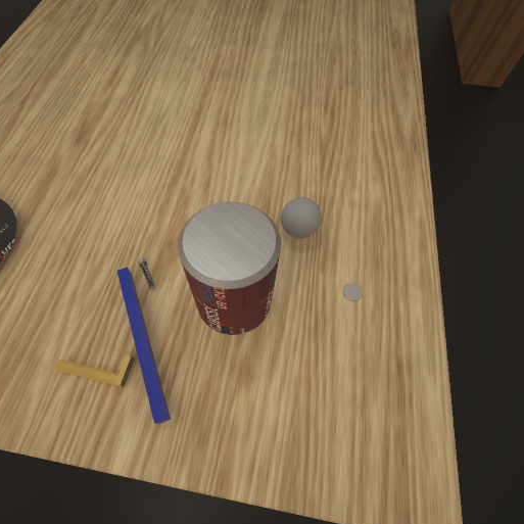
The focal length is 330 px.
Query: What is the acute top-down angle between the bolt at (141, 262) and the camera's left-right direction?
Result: 62°
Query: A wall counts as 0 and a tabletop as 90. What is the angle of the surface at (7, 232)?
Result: 70°
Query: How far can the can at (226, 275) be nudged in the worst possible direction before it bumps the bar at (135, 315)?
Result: 2 inches
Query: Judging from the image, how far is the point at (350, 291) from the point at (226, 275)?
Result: 7 inches
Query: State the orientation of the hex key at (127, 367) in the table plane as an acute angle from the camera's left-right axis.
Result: 11°
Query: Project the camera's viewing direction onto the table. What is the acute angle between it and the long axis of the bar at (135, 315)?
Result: 27°
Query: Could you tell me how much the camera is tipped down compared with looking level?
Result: 60°
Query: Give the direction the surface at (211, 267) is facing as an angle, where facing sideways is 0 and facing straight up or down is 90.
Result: 90°
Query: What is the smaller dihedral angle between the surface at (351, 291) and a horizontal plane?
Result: 0°
